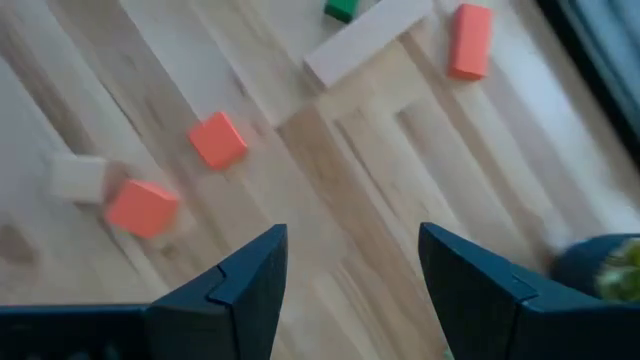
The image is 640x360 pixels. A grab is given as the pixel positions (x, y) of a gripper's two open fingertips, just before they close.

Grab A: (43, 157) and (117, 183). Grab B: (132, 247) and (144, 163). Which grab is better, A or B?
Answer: B

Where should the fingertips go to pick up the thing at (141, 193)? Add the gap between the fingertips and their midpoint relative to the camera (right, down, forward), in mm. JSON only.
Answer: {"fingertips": [[114, 192], [186, 223]], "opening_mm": 55, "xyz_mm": [-128, 20, 235]}

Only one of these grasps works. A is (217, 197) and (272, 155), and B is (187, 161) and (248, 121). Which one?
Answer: B

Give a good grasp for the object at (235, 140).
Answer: [[192, 166], [250, 125]]

